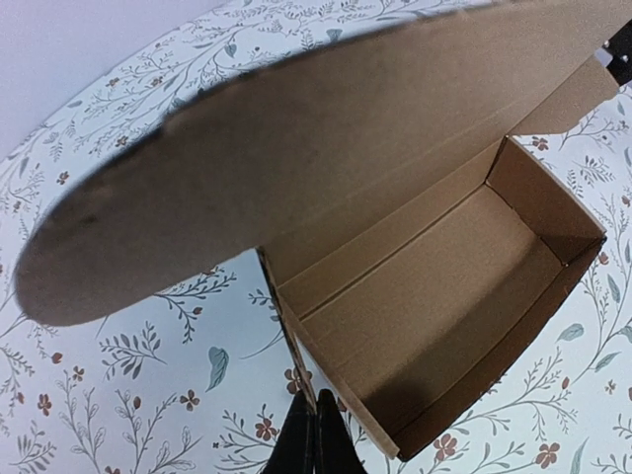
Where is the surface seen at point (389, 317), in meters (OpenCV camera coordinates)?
(0.046, 0.052, 0.194)

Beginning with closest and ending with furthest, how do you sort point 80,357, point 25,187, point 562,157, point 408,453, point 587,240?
point 408,453
point 587,240
point 80,357
point 562,157
point 25,187

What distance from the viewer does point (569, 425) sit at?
14.9cm

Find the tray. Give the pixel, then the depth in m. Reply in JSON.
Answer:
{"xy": [444, 286], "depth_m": 0.200}

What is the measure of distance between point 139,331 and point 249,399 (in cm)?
8.8

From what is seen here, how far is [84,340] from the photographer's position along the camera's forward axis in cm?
19.7

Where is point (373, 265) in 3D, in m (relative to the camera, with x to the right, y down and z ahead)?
(0.037, 0.021, 0.204)

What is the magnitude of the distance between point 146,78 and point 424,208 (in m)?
0.335

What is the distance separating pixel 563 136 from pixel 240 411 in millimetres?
354

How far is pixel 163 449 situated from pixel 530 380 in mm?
232

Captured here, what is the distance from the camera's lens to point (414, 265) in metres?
0.207

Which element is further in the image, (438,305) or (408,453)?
(438,305)

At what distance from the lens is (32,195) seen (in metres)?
0.266

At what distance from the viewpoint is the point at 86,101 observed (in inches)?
12.86

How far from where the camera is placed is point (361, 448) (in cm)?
16.1

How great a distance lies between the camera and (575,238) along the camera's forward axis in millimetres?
179

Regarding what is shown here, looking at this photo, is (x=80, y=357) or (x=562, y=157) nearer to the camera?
(x=80, y=357)

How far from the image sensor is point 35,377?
0.600ft
